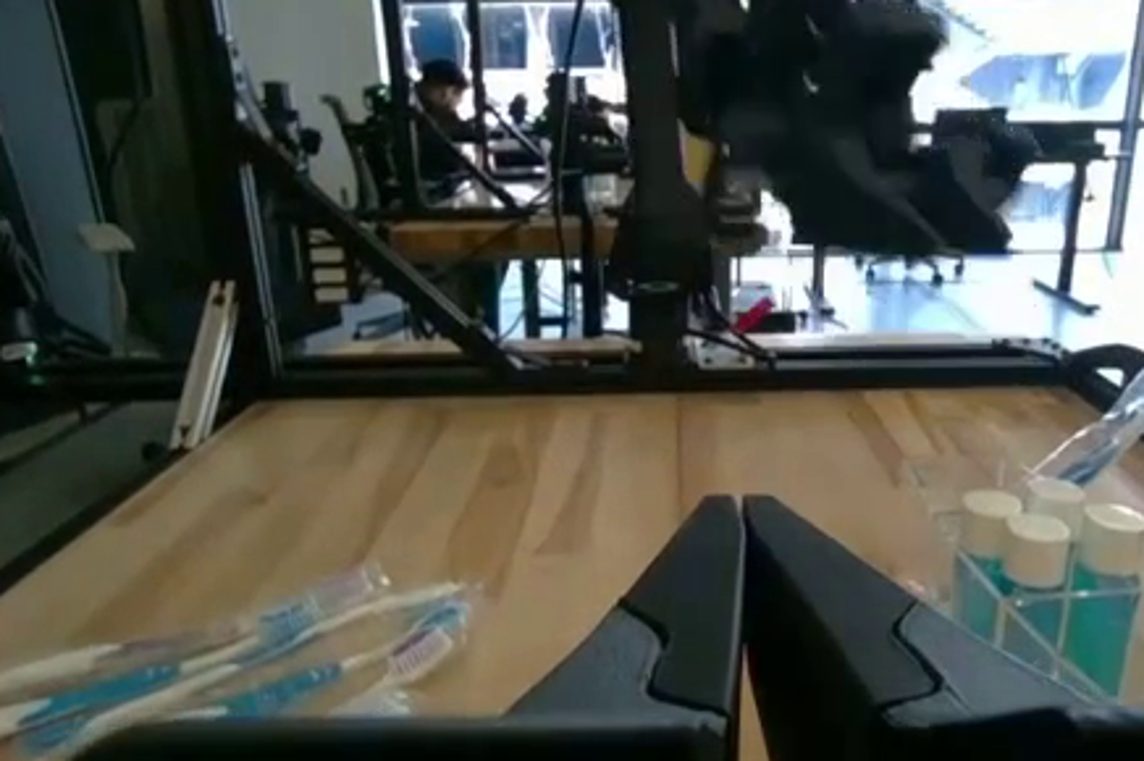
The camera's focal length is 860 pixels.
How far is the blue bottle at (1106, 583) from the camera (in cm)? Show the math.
Real size ≈ 7.0 cm
Edges: (1092, 683), (1117, 506)
Apparent size = sqrt((1117 - 1092)^2 + (683 - 506)^2) = 179 px
Distance from the camera = focal length * real size / apparent size = 860 * 7.0 / 179 = 33.6 cm
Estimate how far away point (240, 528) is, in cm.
52.7
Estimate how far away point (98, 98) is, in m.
3.131
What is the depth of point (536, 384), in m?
0.754
